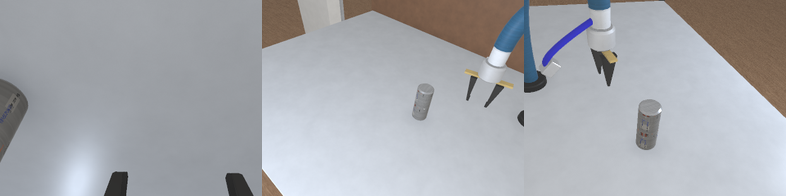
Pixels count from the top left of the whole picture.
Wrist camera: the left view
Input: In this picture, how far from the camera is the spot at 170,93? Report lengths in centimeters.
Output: 24 cm
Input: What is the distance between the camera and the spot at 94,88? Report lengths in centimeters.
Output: 24 cm
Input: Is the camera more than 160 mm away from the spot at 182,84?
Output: yes
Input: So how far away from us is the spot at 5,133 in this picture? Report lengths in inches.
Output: 8 in
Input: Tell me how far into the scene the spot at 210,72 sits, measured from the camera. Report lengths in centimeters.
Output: 22 cm
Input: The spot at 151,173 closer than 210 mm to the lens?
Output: no
